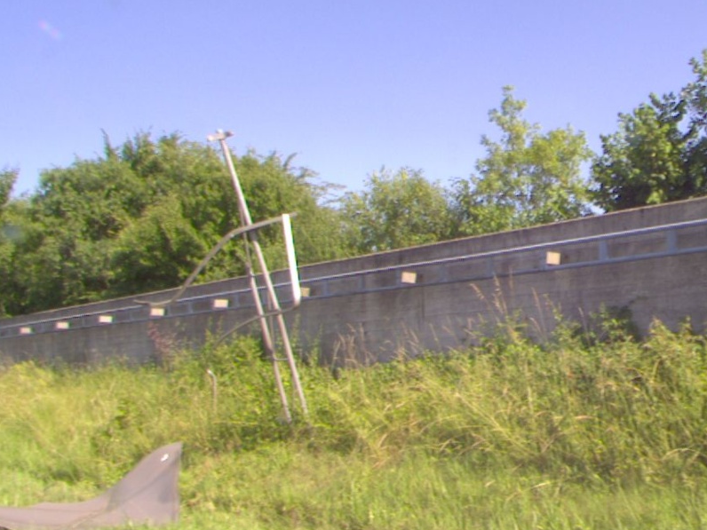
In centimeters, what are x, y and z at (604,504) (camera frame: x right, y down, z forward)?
(193, 179, 647)

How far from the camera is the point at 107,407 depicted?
605 inches

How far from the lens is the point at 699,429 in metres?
6.43

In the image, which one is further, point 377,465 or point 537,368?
point 377,465

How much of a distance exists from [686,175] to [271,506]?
19.3 ft

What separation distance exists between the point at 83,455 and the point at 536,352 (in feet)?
24.0

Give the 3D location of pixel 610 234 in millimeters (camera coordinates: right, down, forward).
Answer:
(2639, -330, 8812)

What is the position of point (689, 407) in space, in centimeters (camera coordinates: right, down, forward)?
(271, 109, 669)

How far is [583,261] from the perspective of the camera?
9.05 meters

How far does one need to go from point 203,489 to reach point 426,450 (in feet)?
9.75

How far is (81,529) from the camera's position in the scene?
8395 millimetres

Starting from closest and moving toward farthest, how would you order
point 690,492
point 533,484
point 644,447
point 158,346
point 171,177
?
point 690,492, point 644,447, point 533,484, point 158,346, point 171,177

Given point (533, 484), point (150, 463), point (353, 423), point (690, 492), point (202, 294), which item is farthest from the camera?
point (202, 294)

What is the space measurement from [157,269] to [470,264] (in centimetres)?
1111

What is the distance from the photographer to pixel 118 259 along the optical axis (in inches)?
842

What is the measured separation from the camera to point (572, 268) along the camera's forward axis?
29.0 feet

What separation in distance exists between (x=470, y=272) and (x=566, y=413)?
3.41 meters

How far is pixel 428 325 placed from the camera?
11.2 metres

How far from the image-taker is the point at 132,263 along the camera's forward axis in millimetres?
21457

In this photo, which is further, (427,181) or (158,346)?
(158,346)

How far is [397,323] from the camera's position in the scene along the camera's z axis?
1169 centimetres

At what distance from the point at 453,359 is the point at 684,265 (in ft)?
10.7

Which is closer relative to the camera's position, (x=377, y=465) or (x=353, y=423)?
(x=377, y=465)
